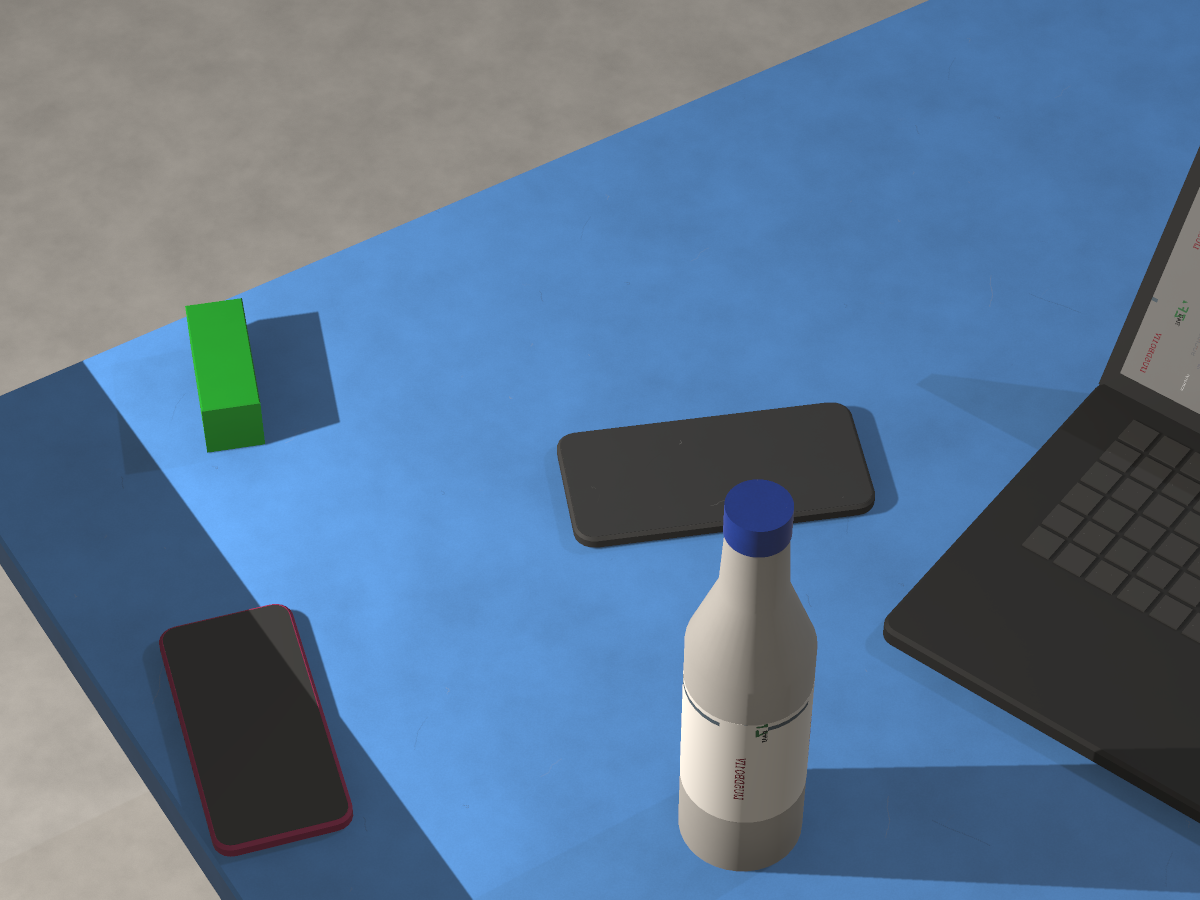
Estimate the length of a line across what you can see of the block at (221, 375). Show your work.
Actual span ≈ 3.1 cm
Edge pixels: (196, 379), (254, 370)
Span in the image = √((254 - 196)² + (379 - 370)²) = 59 px
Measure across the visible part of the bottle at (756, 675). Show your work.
Actual span ≈ 5.9 cm
Edge pixels: (683, 669), (814, 680)
Span in the image = √((814 - 683)² + (680 - 669)²) = 131 px
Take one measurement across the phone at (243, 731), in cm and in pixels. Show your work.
Actual span ≈ 6.9 cm
Edge pixels: (186, 747), (322, 710)
Span in the image = √((322 - 186)² + (747 - 710)²) = 141 px
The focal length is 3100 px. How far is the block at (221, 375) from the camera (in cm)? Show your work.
Depth = focal length · actual span / span in the image = 3100 · 3.1 / 59 = 162.9 cm
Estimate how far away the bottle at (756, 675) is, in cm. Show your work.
Depth = focal length · actual span / span in the image = 3100 · 5.9 / 131 = 139.6 cm
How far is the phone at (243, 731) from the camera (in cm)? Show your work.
Depth = focal length · actual span / span in the image = 3100 · 6.9 / 141 = 151.7 cm
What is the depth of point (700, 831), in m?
1.470
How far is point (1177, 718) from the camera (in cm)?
152.8
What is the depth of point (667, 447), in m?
1.654
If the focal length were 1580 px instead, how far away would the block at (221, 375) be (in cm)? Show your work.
Depth = focal length · actual span / span in the image = 1580 · 3.1 / 59 = 83.0 cm
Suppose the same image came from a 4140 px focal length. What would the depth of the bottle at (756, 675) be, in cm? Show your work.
Depth = focal length · actual span / span in the image = 4140 · 5.9 / 131 = 186.5 cm
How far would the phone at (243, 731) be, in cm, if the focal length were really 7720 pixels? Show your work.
Depth = focal length · actual span / span in the image = 7720 · 6.9 / 141 = 377.8 cm
